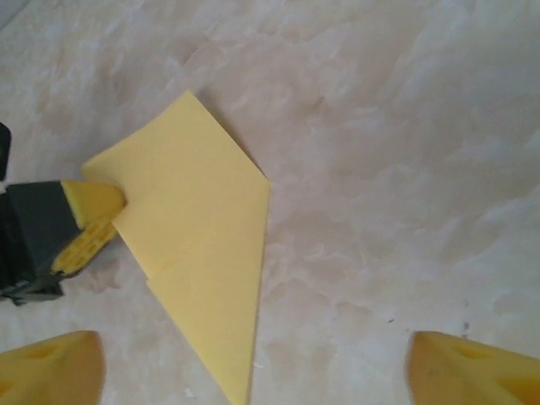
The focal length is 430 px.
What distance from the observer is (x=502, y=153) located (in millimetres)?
187

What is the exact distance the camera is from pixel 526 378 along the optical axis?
0.240ft

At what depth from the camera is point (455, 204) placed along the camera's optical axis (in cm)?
19.4

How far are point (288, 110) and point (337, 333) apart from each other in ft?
0.44

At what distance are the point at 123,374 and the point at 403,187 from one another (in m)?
0.24

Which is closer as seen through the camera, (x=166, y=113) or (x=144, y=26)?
(x=166, y=113)

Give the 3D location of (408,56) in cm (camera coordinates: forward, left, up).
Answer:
(22.3, -7.3, 7.7)

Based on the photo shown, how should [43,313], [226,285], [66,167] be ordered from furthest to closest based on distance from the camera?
1. [66,167]
2. [43,313]
3. [226,285]

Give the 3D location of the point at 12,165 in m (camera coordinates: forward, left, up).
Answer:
(0.515, 0.322, 0.046)

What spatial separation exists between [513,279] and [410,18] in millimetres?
141

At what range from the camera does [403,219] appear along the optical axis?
20.8 cm

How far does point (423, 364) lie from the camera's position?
88 millimetres

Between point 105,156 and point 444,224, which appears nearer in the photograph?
point 444,224

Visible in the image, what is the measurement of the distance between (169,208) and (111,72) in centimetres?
20.5

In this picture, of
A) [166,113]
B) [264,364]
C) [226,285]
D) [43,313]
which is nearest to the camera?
[264,364]

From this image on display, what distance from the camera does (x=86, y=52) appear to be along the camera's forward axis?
0.45 m

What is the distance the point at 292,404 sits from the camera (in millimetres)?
222

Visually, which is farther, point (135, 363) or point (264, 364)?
point (135, 363)

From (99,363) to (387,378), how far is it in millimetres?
145

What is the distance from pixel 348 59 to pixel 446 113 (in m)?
0.07

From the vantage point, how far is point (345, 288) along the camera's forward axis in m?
0.22

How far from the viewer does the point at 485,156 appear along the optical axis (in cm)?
19.1

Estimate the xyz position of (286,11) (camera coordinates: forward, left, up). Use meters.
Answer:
(0.283, -0.011, 0.129)
